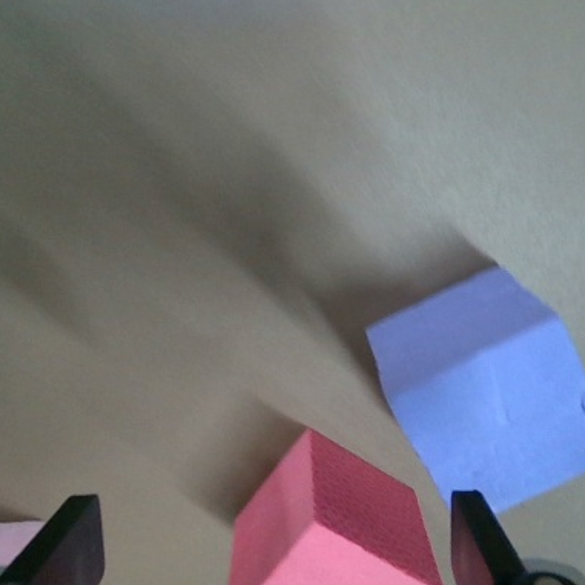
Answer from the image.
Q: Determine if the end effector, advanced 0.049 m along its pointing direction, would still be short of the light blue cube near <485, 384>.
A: no
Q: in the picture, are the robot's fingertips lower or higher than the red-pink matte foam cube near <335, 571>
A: higher
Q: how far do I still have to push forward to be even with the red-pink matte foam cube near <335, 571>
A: 0.038 m
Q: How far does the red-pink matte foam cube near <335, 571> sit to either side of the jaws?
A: right by 0.018 m
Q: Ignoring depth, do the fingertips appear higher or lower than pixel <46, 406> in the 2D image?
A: lower
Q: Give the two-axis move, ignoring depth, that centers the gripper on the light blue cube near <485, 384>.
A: right by 0.064 m and up by 0.025 m
